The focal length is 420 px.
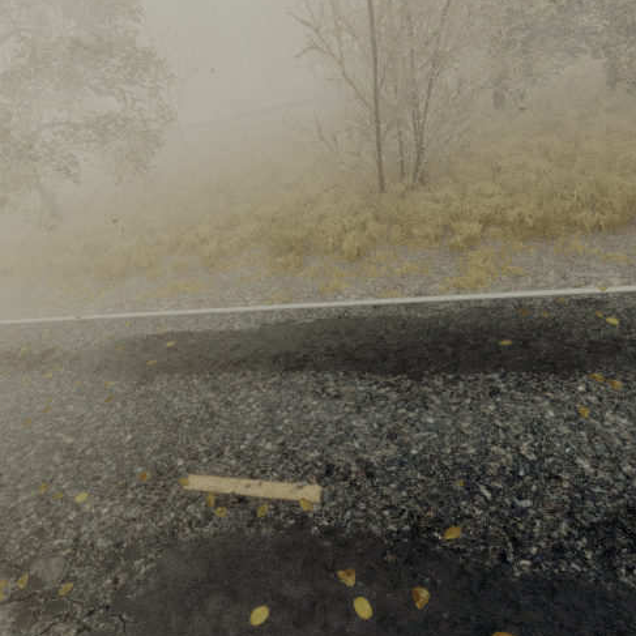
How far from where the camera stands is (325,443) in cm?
472

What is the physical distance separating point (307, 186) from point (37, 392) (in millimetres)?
9156

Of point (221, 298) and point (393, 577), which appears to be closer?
point (393, 577)

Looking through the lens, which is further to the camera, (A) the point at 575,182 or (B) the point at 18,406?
(A) the point at 575,182

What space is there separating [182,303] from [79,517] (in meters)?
4.85

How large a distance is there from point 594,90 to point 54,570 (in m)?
21.0

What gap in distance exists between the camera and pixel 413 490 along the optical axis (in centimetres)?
410

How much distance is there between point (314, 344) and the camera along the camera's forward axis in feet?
20.8

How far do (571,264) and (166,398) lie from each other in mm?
6838

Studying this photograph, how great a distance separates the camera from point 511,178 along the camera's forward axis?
10930 millimetres

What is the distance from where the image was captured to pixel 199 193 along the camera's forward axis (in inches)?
588

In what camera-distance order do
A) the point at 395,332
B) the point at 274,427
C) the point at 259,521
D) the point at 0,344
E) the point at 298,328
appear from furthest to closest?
1. the point at 0,344
2. the point at 298,328
3. the point at 395,332
4. the point at 274,427
5. the point at 259,521

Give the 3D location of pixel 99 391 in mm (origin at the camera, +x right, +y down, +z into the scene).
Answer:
(-3330, 1092, 6245)

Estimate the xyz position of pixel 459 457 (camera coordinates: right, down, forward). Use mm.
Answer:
(1362, 1348, 4310)

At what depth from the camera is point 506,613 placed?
3242mm

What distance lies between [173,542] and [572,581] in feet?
10.9

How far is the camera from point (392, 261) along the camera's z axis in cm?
846

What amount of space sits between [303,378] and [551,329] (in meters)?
3.31

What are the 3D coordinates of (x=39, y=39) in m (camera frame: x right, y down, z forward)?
(-7.58, -7.57, 10.36)

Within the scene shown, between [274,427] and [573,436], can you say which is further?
[274,427]

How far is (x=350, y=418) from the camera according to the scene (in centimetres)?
496

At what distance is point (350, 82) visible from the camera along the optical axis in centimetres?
887

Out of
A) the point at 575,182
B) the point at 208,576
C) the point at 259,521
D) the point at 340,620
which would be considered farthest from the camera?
the point at 575,182
